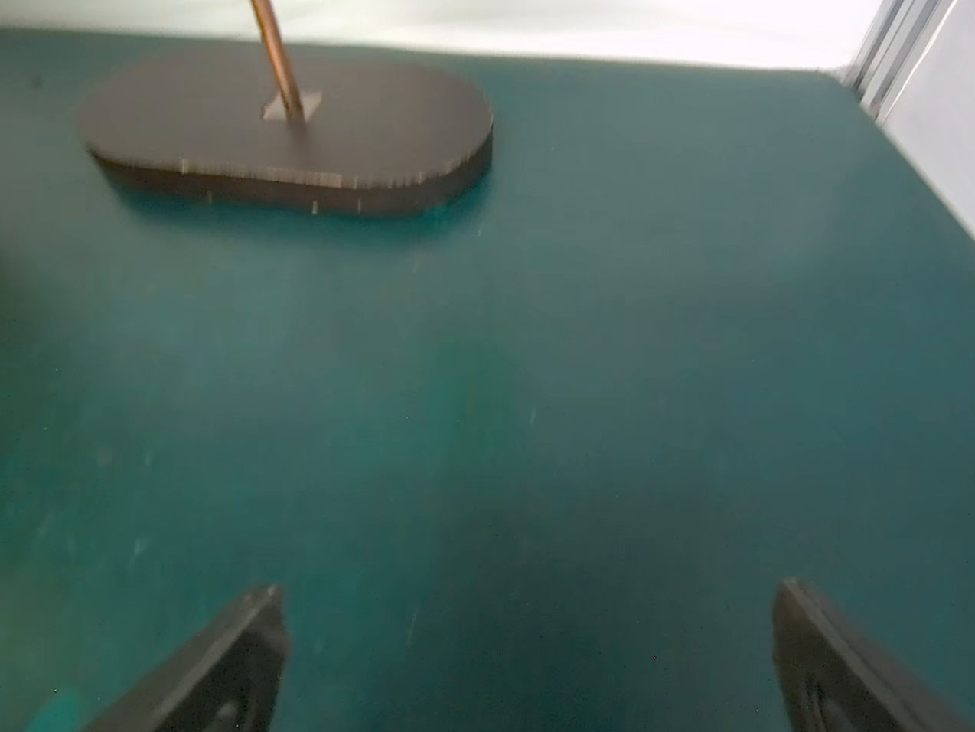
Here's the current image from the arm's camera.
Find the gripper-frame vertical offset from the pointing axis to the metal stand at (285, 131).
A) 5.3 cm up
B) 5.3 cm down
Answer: A)
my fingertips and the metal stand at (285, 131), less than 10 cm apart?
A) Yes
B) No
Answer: B)
